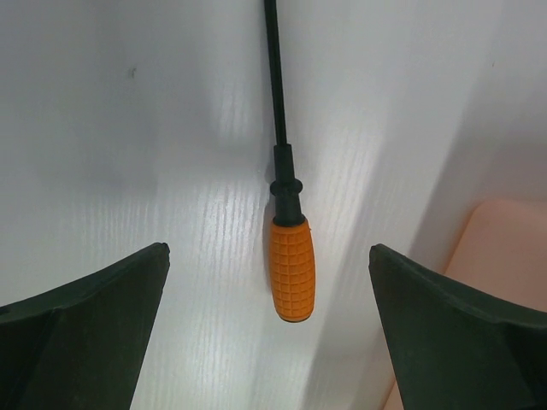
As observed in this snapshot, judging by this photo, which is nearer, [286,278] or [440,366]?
[440,366]

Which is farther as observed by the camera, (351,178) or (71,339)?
(351,178)

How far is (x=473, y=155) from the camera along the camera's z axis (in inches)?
8.28

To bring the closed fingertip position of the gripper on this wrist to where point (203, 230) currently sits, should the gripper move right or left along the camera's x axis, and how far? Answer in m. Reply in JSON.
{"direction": "left", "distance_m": 0.037}

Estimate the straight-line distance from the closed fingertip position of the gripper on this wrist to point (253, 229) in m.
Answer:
0.046

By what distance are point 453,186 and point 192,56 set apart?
0.580ft

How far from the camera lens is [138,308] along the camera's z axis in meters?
0.118

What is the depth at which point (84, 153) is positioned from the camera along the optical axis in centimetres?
15.4

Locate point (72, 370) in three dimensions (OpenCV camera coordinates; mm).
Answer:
(-50, 39, 80)

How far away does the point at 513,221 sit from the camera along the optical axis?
198 millimetres

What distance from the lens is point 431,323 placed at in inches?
3.63

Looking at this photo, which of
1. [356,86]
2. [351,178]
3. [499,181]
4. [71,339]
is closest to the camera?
[71,339]

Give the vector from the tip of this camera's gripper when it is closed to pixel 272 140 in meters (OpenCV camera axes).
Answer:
(0.002, -0.055, 0.024)

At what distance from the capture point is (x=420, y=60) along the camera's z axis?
17.5cm

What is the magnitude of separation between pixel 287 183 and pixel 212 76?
0.063 meters

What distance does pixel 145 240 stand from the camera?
0.180 metres

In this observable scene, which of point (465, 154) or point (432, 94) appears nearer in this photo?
point (432, 94)

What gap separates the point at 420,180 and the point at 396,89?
0.200 feet

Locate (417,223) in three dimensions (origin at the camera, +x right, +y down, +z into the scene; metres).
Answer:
(0.095, 0.009, 0.222)

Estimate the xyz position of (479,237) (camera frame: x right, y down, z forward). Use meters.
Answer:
(0.134, 0.018, 0.217)

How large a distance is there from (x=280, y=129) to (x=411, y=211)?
0.355ft

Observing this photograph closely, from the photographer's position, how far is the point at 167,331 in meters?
0.209

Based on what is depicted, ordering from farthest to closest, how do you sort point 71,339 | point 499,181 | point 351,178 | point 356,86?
point 499,181 > point 351,178 > point 356,86 > point 71,339

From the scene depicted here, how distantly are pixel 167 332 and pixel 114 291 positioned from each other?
123mm

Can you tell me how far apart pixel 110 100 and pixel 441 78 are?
17.1cm

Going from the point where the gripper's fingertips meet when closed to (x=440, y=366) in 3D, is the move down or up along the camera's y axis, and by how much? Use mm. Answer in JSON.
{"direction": "down", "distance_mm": 23}

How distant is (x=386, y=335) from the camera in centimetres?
12.8
